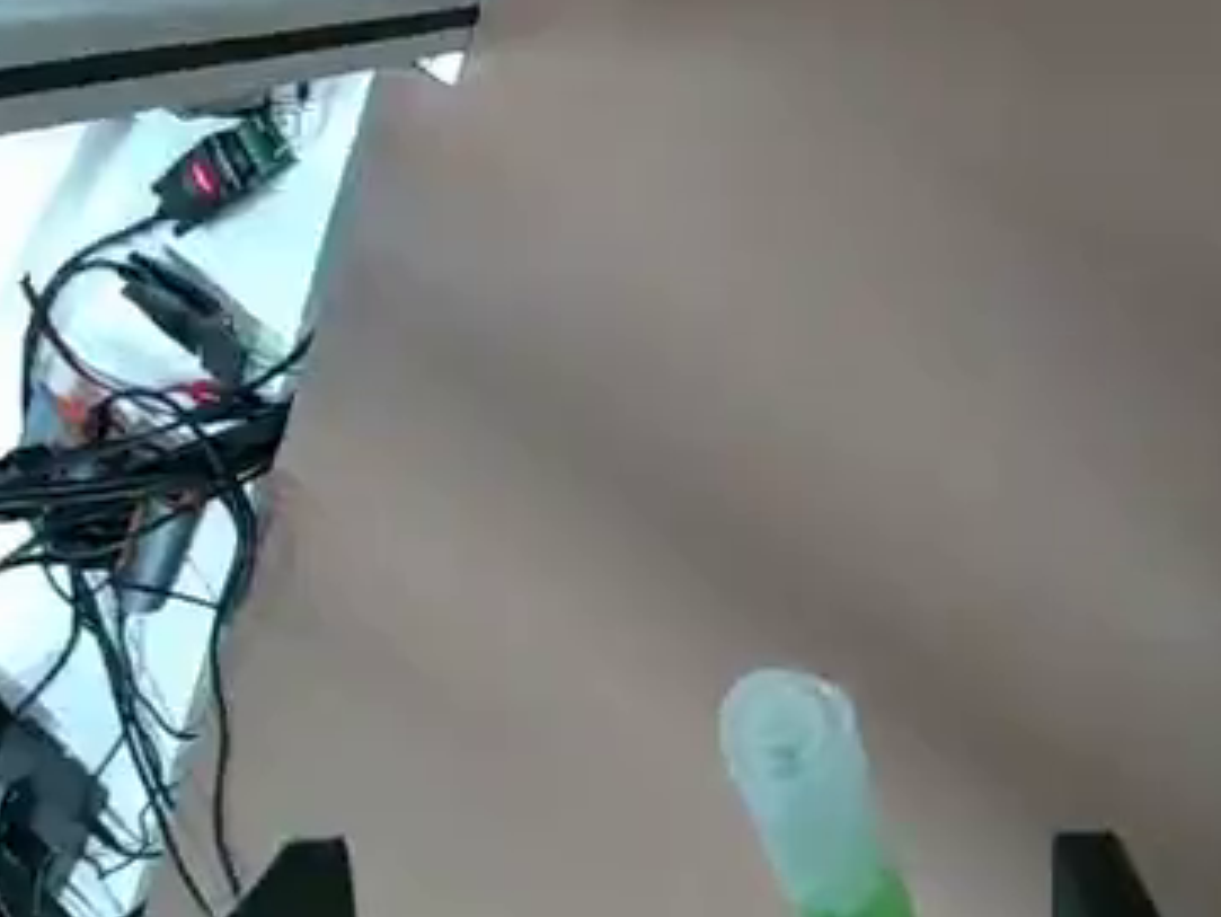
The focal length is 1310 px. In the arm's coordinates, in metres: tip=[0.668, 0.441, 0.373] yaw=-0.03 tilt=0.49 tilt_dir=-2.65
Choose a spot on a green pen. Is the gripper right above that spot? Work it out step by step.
Green pen: at (793, 746)
Where the gripper would land: (1203, 220)
Gap right in the image ~ -0.010 m
Gap up in the image ~ -0.016 m
Image right, in the arm's axes = (cos(yaw), sin(yaw)) = (cos(-0.03), sin(-0.03)) = (1.000, -0.030)
Image up, in the arm's axes = (-sin(yaw), cos(yaw)) = (0.030, 1.000)
Move = gap right * image right + gap up * image up = -0.010 * (1.000, -0.030) + (-0.016) * (0.030, 1.000) = (-0.010, -0.016) m
Goal = tip + move = (0.668, 0.441) + (-0.010, -0.016) = (0.658, 0.425) m
Distance to move = sqrt((-0.010)**2 + (-0.016)**2) = 0.019 m
Lined up (within 0.02 m)? 0.019 < 0.02, so yes
